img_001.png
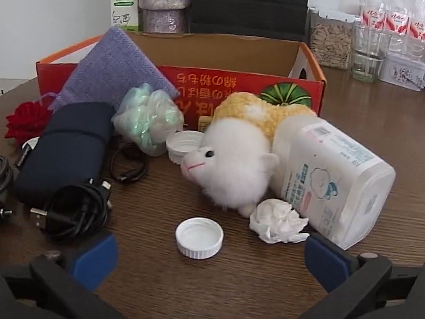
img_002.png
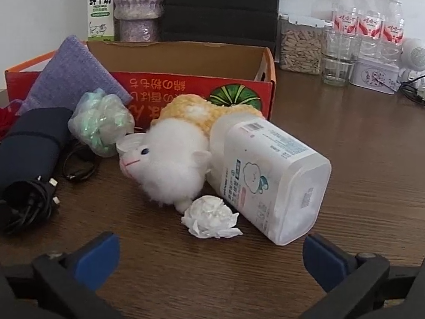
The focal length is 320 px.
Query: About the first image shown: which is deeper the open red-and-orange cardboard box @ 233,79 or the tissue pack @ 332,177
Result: the open red-and-orange cardboard box
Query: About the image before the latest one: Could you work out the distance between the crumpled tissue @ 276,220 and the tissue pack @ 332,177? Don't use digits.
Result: forty-six millimetres
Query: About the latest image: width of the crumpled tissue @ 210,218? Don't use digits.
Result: thirty-eight millimetres
